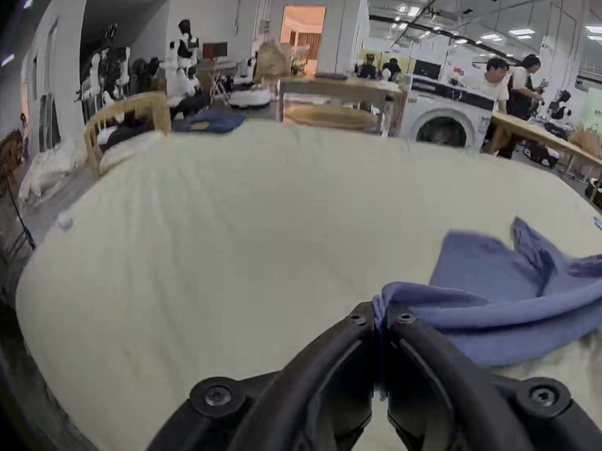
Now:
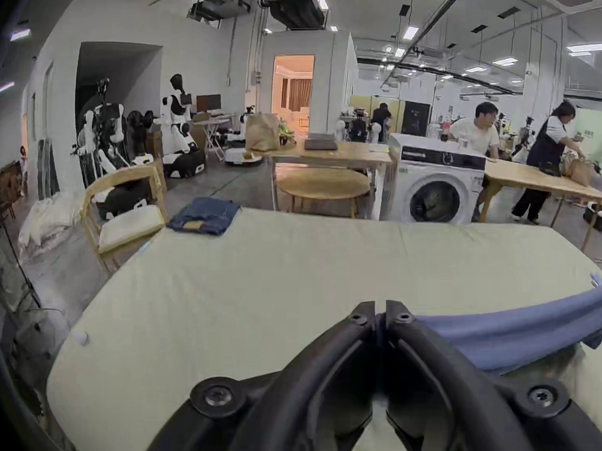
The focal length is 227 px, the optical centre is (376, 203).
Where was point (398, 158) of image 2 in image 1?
[407, 89]
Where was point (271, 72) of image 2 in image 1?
[280, 22]
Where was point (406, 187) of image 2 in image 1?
[414, 118]
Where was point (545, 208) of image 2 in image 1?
hidden
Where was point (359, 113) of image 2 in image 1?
[370, 58]
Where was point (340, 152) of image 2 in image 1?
[349, 81]
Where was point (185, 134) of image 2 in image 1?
[191, 77]
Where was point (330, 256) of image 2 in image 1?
[337, 151]
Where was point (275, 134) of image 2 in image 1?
[287, 61]
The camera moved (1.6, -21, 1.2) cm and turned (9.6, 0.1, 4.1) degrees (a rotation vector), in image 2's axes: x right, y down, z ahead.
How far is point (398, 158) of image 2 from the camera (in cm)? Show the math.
Same point in image 1: (407, 89)
Lens distortion: too large to triangulate
Estimated depth ≈ 133.3 cm
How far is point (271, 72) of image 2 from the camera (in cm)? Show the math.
Same point in image 1: (280, 22)
Lens distortion: too large to triangulate
Estimated depth ≈ 500.5 cm
